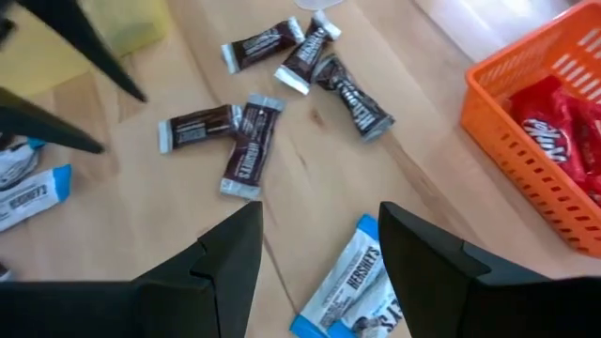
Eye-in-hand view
The end effector points straight at the orange bin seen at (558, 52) after shifting 7.5in right and 2.3in up.
Pointing the fingers straight at the dark brown bar seen at (372, 118) calls for a shift of 1.9in right and 0.3in up.
The fingertips would draw even with the dark brown bar seen at (372, 118) after a forward move of 5.6in.
